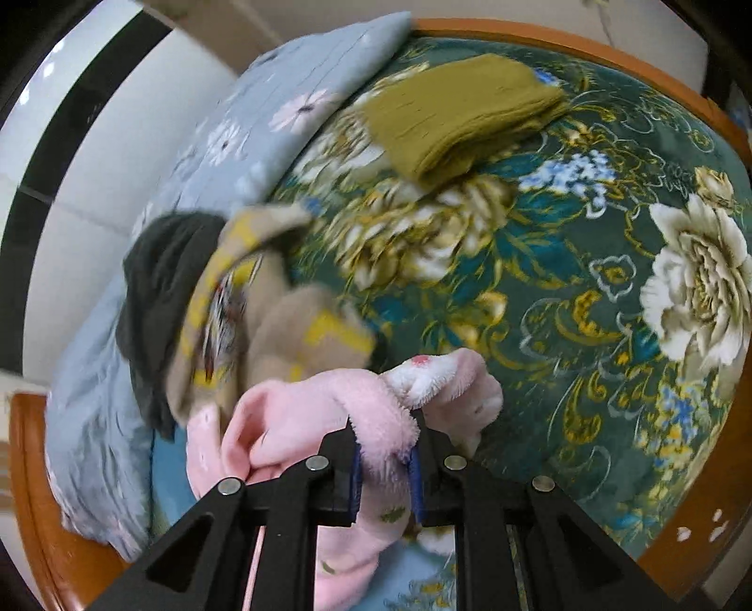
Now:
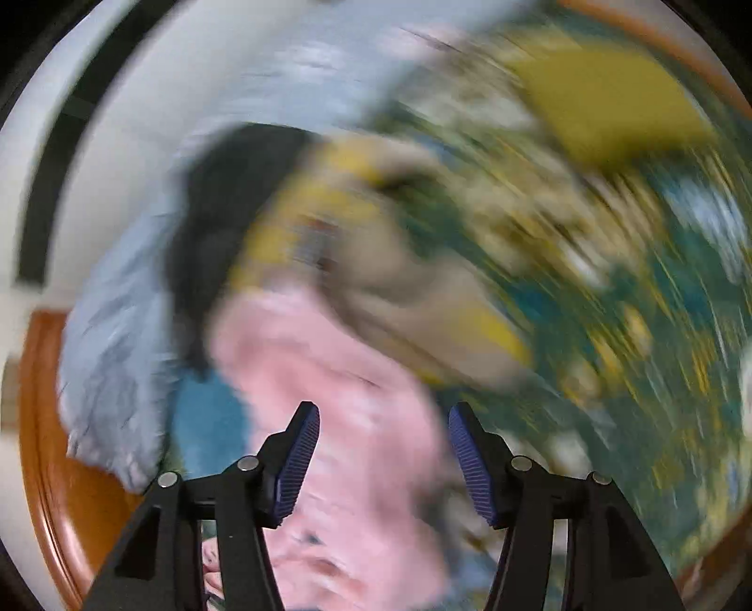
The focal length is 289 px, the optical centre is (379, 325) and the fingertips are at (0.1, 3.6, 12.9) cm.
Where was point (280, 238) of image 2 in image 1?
[204, 302]
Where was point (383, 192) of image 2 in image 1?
[271, 250]
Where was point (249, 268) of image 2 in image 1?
[186, 336]
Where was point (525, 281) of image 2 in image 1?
[379, 291]
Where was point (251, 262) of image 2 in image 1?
[187, 330]
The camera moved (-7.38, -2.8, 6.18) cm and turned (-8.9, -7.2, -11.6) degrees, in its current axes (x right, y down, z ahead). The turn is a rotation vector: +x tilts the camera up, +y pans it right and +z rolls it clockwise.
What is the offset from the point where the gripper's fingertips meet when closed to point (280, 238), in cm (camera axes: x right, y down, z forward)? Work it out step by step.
Same point in image 1: (204, 302)
Lens distortion: too large to triangulate
Depth ~ 29.7 cm
Right of the camera ~ -11.0 cm
Down from the camera ~ -9.7 cm
Offset = (right, down, depth) - fingertips = (-11.0, -9.7, 29.7) - (0.1, 3.6, 12.9) = (-11.1, -13.3, 16.8) cm
Between the fingers? no
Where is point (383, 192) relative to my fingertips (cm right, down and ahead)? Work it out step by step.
Same point in image 1: (271, 250)
Lens distortion: too large to triangulate
Depth ~ 29.8 cm
Right of the camera ~ 0.5 cm
Down from the camera ~ -14.9 cm
Offset = (right, down, depth) - fingertips = (0.5, -14.9, 29.8) - (0.1, 3.6, 12.9) = (0.4, -18.5, 16.9) cm
Between the fingers? no
